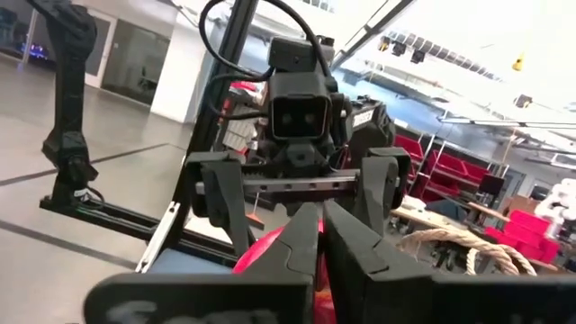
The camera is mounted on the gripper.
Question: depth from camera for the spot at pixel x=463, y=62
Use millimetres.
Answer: about 4255 millimetres

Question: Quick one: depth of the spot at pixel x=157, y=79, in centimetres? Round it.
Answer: about 537 centimetres

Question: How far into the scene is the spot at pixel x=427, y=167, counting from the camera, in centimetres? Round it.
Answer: about 428 centimetres

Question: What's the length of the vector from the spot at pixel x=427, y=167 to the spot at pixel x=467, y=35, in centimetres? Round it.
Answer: about 184 centimetres

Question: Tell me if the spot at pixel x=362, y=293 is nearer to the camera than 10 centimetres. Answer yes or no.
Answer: yes

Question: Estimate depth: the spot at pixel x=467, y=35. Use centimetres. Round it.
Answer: about 377 centimetres

